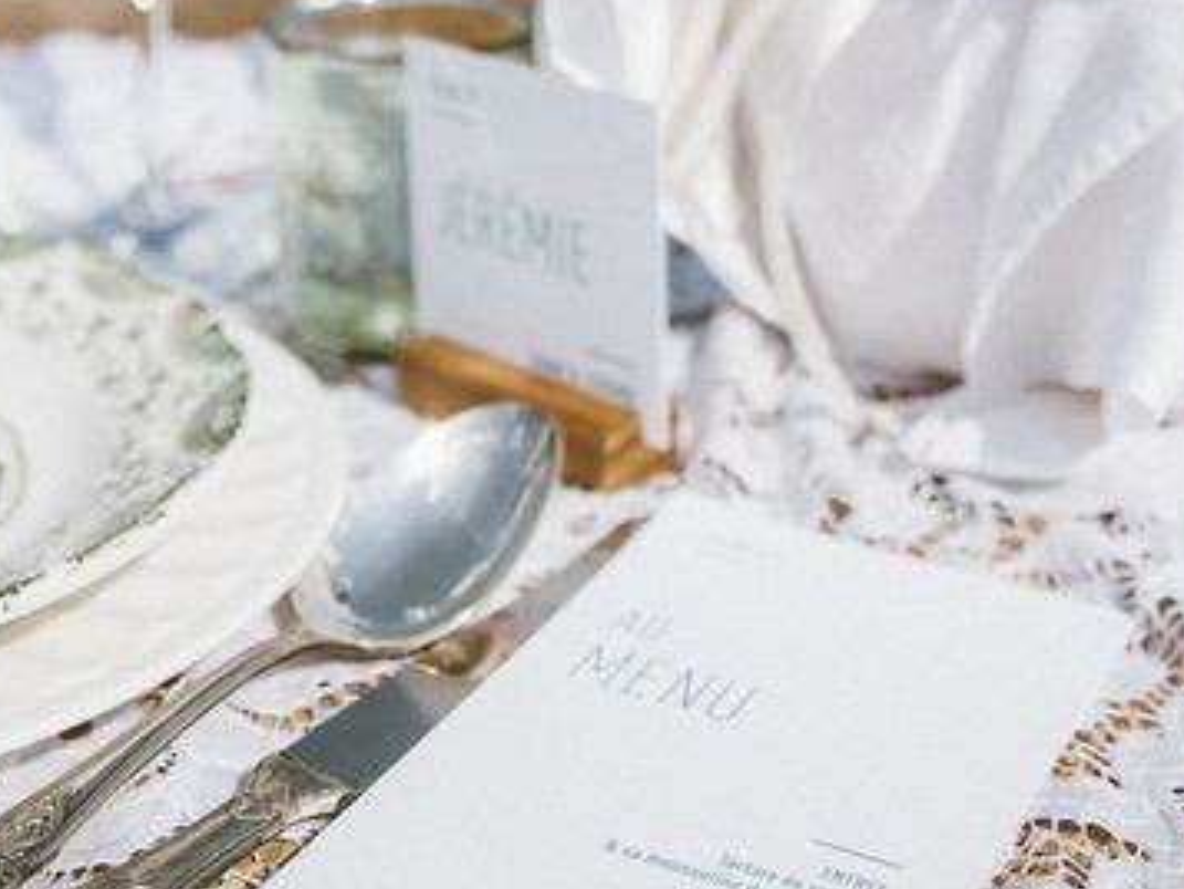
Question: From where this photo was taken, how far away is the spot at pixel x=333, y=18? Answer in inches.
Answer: about 29.6 inches

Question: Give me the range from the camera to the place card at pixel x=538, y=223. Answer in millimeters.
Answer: about 687 millimeters

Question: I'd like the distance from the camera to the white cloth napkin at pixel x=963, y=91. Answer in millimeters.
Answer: about 679 millimeters

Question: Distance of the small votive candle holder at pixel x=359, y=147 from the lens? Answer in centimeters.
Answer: about 72.6 centimeters

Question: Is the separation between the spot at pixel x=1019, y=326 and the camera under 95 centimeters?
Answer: yes

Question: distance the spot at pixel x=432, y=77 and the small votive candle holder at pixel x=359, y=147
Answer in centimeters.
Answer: about 3.6 centimeters

